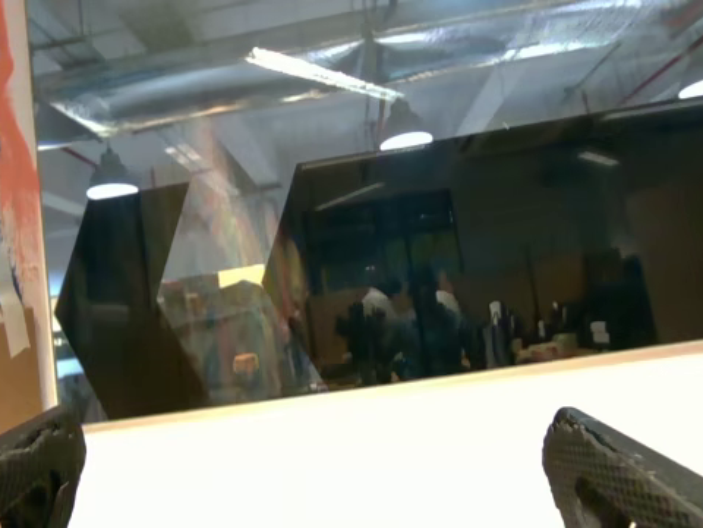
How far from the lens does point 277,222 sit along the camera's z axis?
867 millimetres

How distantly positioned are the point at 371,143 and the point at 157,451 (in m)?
0.671

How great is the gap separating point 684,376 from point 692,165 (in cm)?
36.3

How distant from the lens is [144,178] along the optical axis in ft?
2.863

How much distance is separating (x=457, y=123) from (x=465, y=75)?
9.4 cm

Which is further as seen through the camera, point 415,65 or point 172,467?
point 415,65

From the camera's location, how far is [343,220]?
0.867 m

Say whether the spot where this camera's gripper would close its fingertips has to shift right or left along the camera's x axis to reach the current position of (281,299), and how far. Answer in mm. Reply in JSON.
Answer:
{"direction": "left", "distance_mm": 118}

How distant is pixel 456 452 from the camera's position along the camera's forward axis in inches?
31.51

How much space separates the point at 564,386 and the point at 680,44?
2.111ft

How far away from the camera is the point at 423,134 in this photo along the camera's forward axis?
881 mm

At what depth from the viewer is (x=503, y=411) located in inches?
31.76

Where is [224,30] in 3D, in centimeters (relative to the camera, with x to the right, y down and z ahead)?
(-24.8, -45.6, 90.5)

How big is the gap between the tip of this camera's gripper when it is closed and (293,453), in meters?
0.772

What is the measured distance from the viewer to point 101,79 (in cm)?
89.1

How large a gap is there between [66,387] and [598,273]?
0.980 m

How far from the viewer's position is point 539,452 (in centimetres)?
79.9

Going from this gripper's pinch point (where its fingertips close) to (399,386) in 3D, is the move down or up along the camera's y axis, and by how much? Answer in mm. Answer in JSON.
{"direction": "down", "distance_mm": 181}

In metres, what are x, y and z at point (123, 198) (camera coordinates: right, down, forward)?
(-0.433, -0.124, 0.868)

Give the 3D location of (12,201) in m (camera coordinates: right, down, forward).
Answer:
(-0.612, -0.113, 0.802)

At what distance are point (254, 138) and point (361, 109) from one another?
0.677 ft

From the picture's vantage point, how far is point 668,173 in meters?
0.875

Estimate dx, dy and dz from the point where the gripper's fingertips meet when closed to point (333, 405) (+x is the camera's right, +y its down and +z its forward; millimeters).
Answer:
(-24, 210, 726)

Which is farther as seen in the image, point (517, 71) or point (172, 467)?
point (517, 71)
